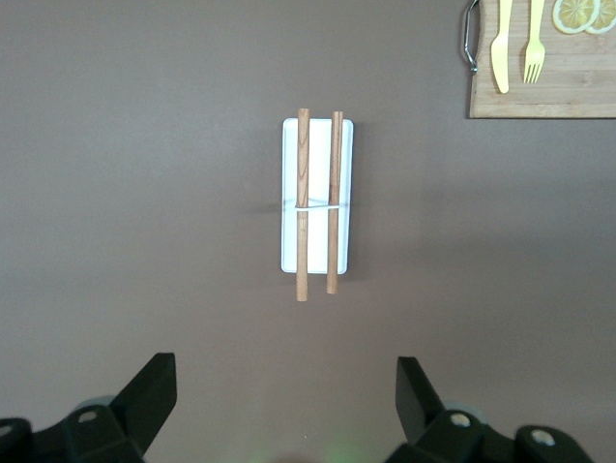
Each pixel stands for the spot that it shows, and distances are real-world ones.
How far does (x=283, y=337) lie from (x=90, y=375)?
35.3 cm

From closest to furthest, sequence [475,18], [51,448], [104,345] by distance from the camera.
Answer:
[51,448] < [475,18] < [104,345]

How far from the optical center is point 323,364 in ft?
2.113

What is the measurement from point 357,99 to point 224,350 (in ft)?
1.523

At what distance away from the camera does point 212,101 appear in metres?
0.568

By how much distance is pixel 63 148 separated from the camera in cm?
58.5

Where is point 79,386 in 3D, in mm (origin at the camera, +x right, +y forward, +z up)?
(-408, 663, -277)

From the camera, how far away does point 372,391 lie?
651mm

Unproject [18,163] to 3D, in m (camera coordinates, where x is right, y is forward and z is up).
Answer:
(-0.457, 0.591, 0.108)

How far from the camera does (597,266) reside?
599 mm

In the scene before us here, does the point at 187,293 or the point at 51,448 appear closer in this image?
the point at 51,448

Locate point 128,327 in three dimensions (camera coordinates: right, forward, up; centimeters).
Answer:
(-30.9, 64.0, -16.5)

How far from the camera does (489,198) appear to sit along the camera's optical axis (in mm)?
584

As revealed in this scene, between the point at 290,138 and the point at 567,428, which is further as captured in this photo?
the point at 567,428

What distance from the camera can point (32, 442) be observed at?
3.92 inches

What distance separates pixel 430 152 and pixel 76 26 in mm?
559

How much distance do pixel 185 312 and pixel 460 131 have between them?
1.739 feet

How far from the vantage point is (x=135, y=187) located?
0.595 m

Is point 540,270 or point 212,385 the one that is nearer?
point 540,270

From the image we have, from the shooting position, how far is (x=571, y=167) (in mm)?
572

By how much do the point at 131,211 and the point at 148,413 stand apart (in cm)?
53.8

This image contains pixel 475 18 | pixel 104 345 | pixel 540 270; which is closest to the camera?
pixel 475 18

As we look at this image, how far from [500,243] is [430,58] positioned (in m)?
0.306
